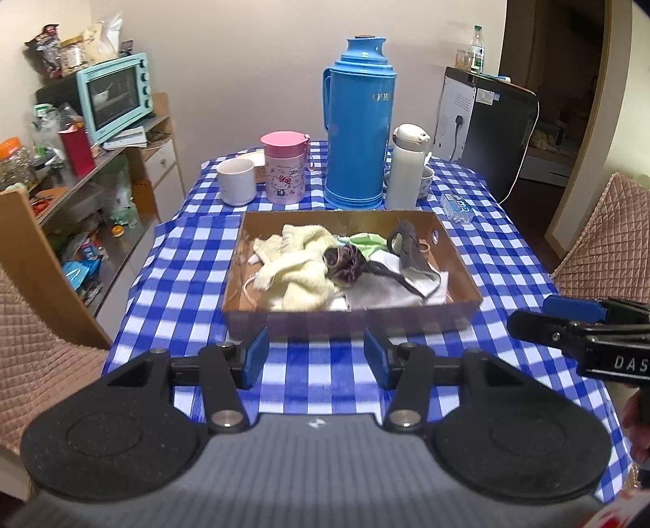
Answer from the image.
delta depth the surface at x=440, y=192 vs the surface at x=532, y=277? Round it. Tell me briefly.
by 22 cm
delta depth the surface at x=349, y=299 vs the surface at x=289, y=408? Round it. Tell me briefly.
by 9 cm
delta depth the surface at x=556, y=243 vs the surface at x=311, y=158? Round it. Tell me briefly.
by 92 cm
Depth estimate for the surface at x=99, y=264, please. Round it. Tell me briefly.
Depth: 78 cm.
